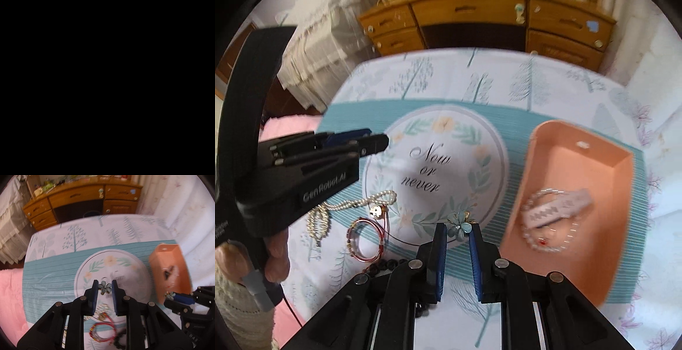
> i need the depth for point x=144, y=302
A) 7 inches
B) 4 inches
A
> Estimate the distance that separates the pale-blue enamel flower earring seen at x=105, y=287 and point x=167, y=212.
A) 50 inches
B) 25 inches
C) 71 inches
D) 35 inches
B
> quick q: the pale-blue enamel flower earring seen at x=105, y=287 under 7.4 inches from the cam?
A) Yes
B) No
A
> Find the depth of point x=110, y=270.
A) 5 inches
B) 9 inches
B
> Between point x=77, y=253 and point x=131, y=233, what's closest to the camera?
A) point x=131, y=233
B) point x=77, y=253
B
